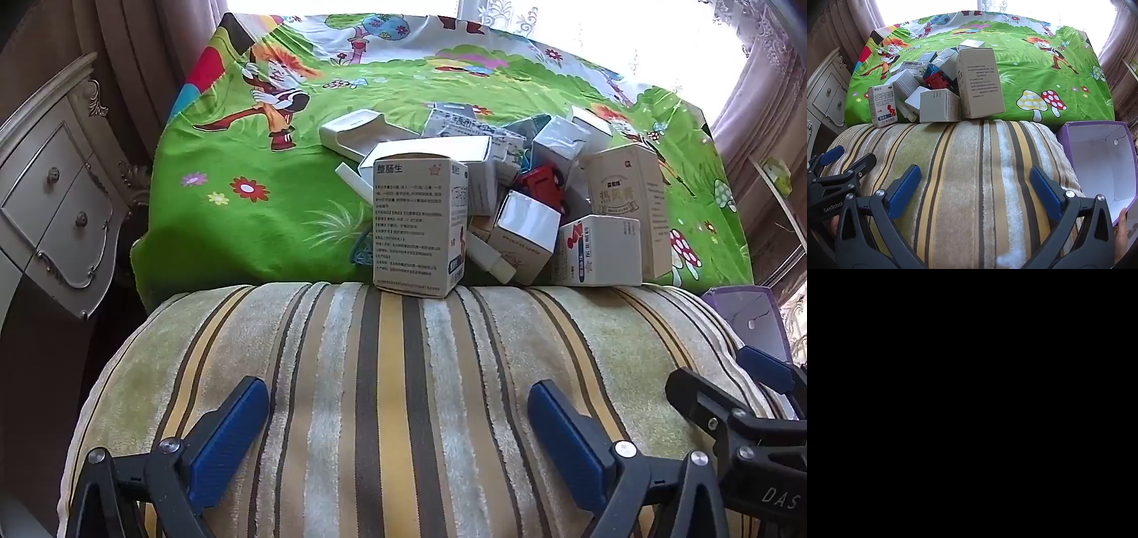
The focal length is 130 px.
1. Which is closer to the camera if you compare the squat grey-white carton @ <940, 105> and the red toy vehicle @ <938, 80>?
the squat grey-white carton
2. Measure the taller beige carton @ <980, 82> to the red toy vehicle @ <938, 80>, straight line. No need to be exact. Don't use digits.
nine centimetres
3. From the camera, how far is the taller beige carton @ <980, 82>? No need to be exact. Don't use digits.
sixteen centimetres
